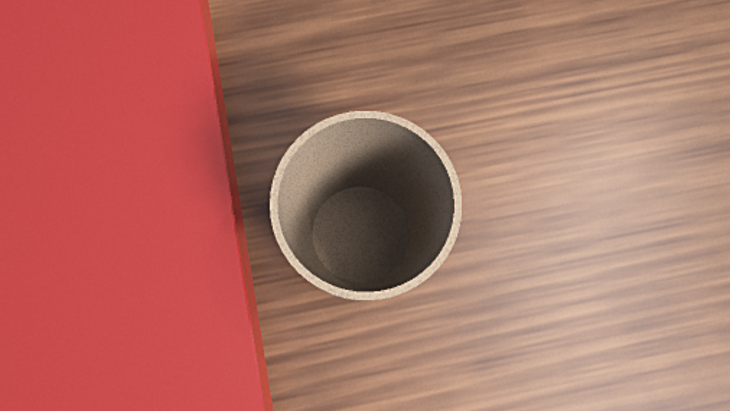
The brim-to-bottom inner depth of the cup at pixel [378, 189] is 4 inches.
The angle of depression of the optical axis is 80°.
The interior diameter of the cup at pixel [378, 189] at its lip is 3 inches.
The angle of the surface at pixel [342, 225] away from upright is 90°.
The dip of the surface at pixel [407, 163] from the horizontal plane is 86°.
